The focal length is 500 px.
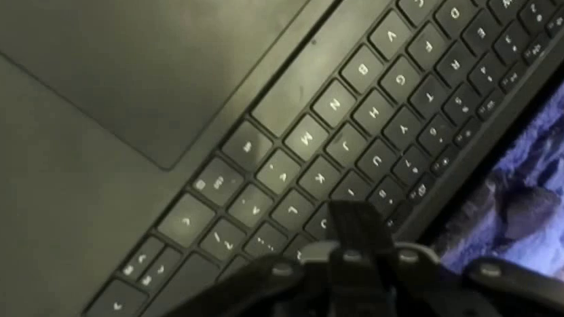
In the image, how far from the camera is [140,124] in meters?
0.191

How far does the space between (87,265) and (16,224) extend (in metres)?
0.032

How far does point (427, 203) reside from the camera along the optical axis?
0.256 metres

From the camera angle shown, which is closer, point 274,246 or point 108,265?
point 108,265

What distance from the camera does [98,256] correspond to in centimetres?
19.8

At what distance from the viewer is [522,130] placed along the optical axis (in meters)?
0.270

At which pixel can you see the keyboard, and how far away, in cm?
(364, 90), 22.4 cm

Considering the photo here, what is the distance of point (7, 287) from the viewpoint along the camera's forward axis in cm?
18.8

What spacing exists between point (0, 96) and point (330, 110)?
0.424ft

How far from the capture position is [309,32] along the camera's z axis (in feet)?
0.679

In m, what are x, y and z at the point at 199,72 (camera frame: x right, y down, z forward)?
(-0.032, -0.033, 0.194)

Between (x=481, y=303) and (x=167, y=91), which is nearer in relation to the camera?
(x=481, y=303)

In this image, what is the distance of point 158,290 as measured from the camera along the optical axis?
0.697ft

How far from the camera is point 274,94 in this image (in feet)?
0.681

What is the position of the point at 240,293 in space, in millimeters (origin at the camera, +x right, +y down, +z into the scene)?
(-9, 30, 109)

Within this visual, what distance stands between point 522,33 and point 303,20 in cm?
11.7

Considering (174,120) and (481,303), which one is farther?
(174,120)

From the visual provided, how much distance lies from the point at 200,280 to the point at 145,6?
0.381ft
